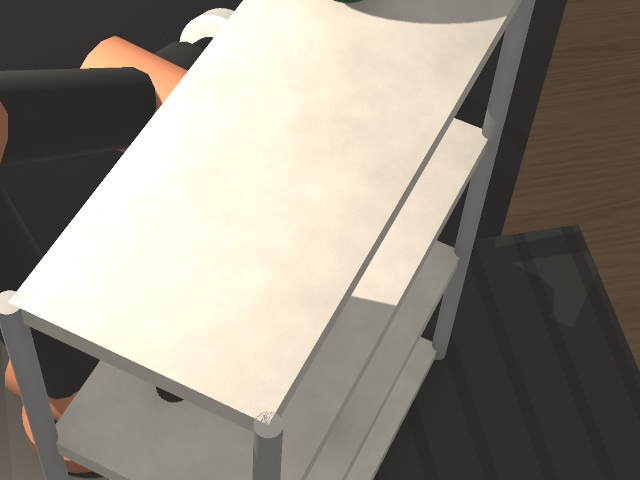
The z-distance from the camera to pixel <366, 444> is 1.262 m.
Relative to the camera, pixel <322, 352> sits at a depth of 0.922 m.
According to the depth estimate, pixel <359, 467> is 1.247 m from the camera.
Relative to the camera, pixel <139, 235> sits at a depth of 0.763 m.
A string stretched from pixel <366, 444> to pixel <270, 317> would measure 0.557 m.
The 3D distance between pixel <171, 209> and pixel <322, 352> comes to 0.201 m.
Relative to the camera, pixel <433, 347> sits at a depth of 1.330 m.
